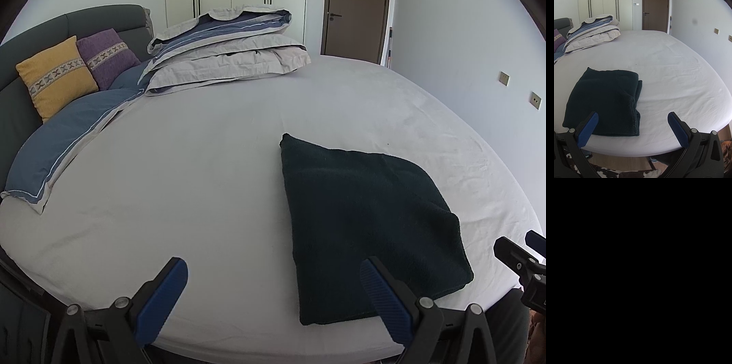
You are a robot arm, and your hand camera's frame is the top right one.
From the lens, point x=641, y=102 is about 0.277m away.
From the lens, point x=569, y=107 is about 0.192m away.
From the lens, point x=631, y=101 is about 0.216m away.
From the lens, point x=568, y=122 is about 0.161m away.
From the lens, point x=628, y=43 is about 0.690m away.
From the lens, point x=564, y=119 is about 0.168m away.
